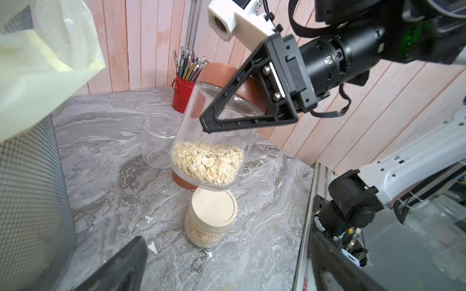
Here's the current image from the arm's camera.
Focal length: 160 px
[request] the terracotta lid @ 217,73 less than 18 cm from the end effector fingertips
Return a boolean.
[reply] true
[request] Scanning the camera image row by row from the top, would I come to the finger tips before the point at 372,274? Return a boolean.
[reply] true
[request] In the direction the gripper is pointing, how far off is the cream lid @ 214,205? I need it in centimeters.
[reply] 13.4 cm
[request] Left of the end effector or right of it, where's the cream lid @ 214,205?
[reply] left
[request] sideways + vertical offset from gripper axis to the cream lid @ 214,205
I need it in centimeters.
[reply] 2.3 cm left, 10.8 cm down
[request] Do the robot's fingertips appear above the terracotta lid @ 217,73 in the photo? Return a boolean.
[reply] false
